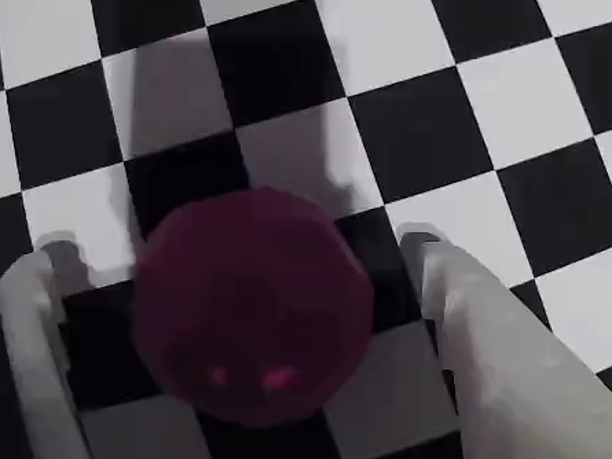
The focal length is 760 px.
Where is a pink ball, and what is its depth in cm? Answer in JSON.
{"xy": [253, 307], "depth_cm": 9.0}
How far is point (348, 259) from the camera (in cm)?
10.1
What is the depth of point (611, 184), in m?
0.130
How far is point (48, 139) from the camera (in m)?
0.126
